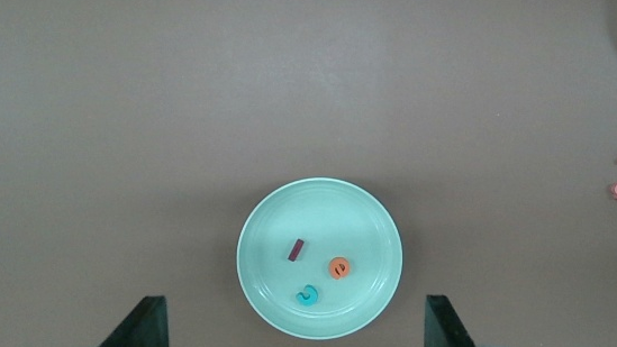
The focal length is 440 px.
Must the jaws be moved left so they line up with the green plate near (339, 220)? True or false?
False
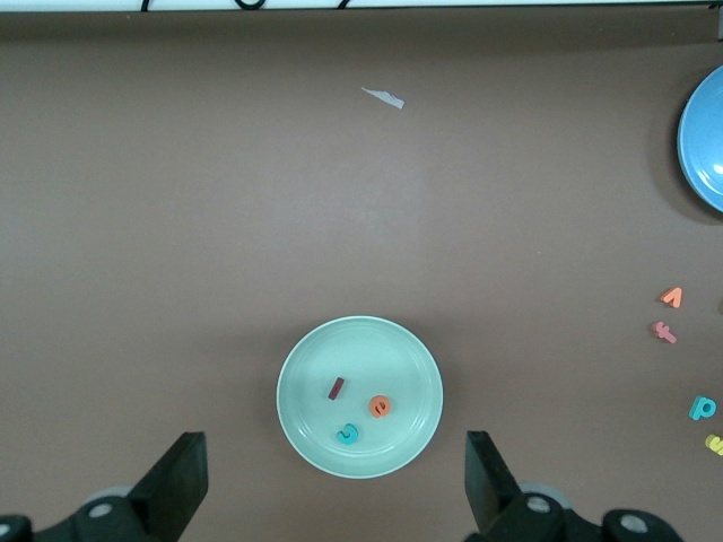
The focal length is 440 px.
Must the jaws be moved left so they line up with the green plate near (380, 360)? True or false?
False
